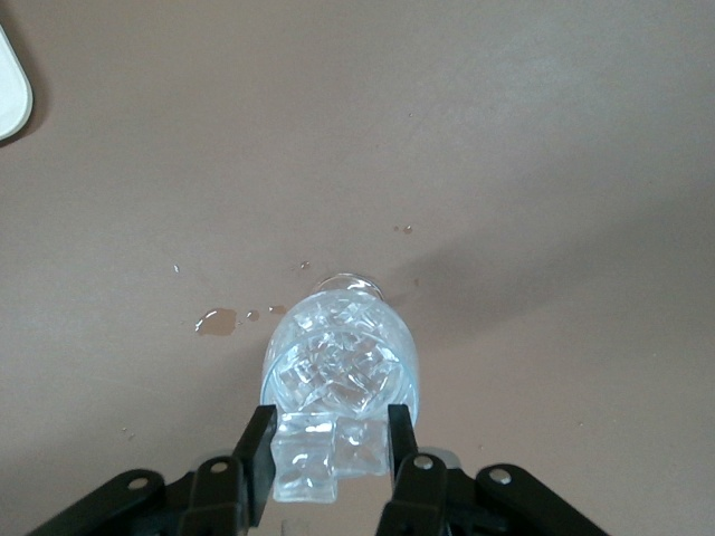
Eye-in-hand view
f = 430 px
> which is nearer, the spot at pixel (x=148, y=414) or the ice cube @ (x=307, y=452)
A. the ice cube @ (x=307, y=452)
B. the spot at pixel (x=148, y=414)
A. the ice cube @ (x=307, y=452)
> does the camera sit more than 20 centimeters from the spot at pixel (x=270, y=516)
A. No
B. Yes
B. Yes
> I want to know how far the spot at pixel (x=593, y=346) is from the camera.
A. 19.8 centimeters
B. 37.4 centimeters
B. 37.4 centimeters
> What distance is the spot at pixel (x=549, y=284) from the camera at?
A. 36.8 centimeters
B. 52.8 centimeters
A. 36.8 centimeters
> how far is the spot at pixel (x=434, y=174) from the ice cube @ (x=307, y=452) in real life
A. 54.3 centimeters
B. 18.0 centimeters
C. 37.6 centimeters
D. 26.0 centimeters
D. 26.0 centimeters
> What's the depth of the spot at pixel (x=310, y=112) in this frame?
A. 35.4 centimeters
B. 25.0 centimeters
A. 35.4 centimeters
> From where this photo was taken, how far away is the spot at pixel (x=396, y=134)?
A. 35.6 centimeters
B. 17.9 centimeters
A. 35.6 centimeters
